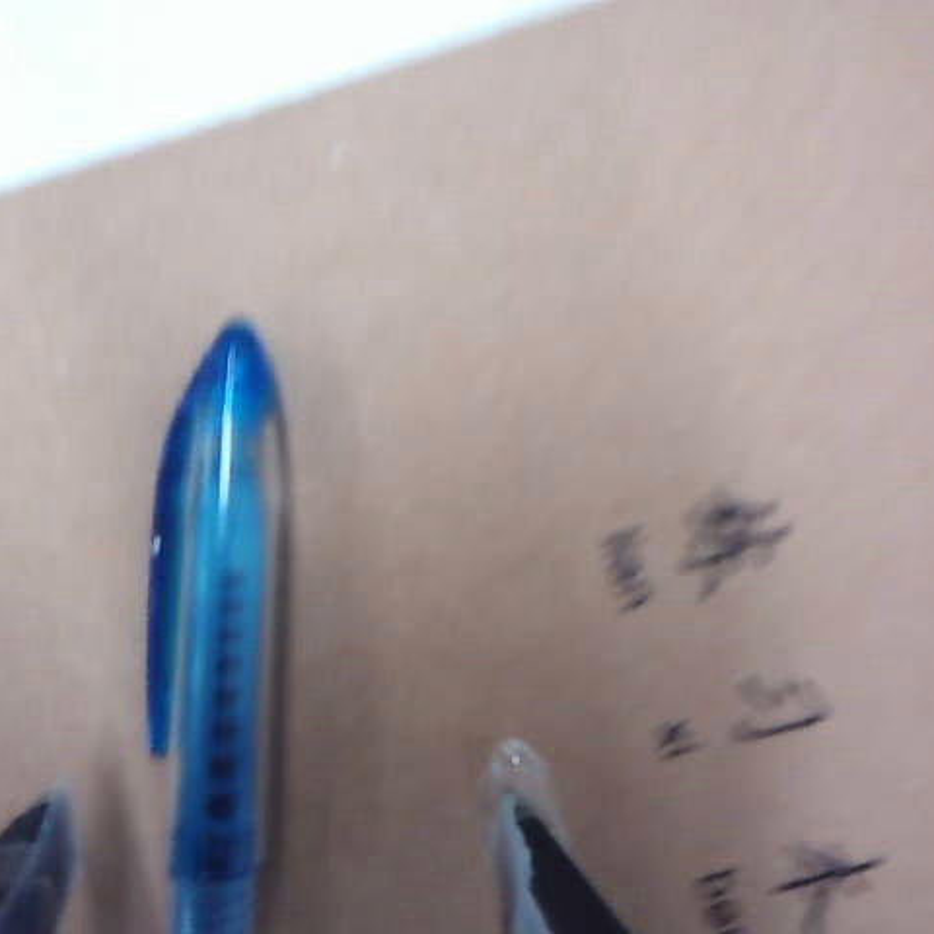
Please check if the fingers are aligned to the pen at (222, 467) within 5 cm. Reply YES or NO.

YES.

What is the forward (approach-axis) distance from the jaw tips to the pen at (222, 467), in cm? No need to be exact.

3 cm.

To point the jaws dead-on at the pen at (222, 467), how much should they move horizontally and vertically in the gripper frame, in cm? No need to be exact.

Left 1 cm / up 2 cm.

